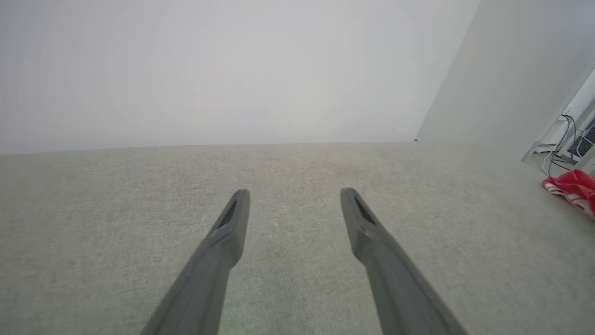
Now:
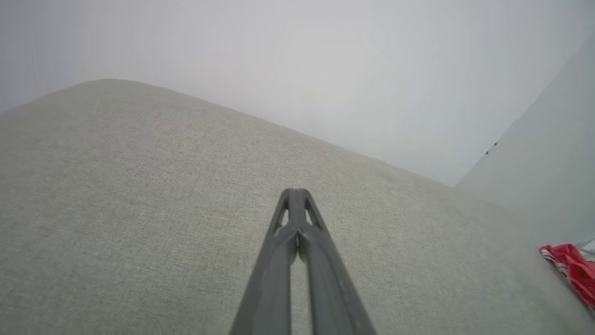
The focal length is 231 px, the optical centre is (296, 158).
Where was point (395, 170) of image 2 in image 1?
[358, 155]
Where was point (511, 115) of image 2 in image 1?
[456, 37]
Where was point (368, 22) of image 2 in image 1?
out of view
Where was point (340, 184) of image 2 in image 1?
[287, 229]
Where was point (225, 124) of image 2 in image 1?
[60, 197]
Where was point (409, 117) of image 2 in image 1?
[349, 75]
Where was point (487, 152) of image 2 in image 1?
[441, 87]
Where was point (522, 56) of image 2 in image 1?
out of view
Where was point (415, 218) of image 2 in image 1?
[414, 233]
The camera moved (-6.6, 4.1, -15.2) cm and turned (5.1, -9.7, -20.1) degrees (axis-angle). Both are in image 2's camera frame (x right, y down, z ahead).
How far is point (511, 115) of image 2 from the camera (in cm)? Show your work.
Match in image 1: (456, 37)
Lens distortion: too large to triangulate
Depth ≈ 66.3 cm
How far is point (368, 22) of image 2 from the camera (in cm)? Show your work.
Match in image 1: out of view, so can't triangulate
Depth ≈ 52.7 cm
